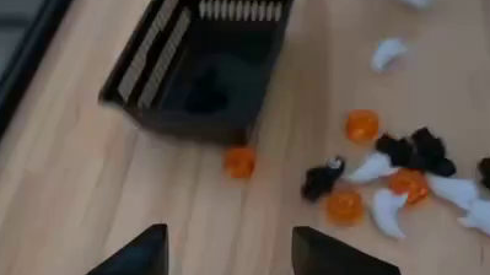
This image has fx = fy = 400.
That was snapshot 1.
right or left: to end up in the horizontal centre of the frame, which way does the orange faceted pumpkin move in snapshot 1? left
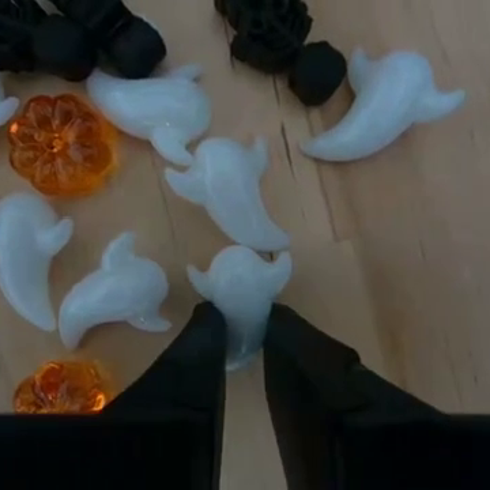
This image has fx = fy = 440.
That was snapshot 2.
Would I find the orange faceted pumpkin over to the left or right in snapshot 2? left
